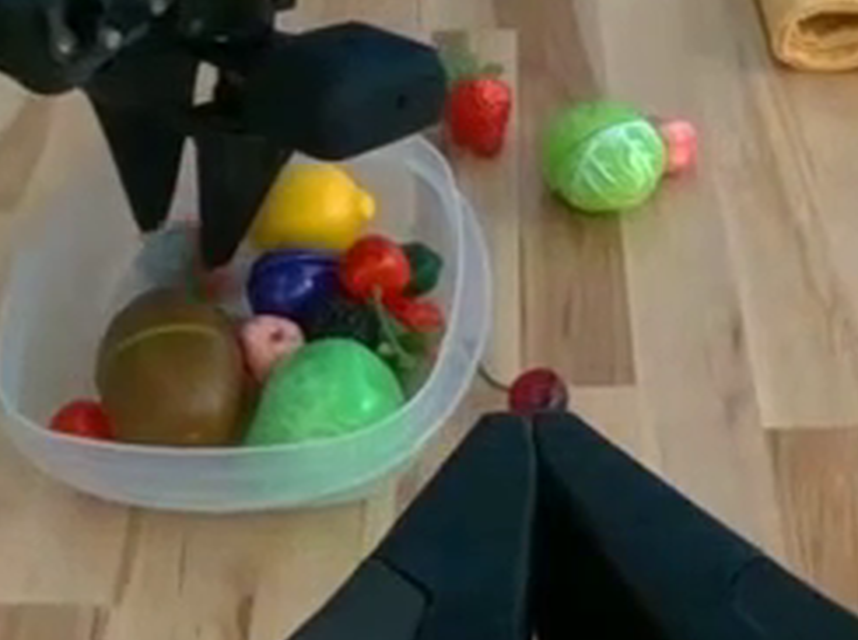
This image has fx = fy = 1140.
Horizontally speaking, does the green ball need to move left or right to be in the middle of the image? Left
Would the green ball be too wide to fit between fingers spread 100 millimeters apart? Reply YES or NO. NO
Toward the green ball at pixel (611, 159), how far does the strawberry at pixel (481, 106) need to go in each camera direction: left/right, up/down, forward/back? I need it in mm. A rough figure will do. Right: 50 millimeters, down: 27 millimeters, back: 44 millimeters
